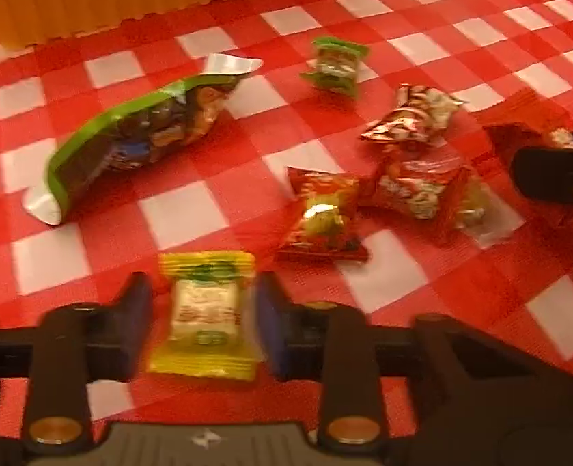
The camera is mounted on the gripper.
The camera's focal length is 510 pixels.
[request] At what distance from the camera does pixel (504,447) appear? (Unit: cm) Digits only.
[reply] 6.1
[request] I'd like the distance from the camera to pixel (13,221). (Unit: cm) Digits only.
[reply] 19.3
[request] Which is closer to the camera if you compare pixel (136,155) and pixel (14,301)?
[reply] pixel (14,301)
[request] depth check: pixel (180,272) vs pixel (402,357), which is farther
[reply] pixel (180,272)
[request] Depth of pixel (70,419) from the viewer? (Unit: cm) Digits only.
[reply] 6.4
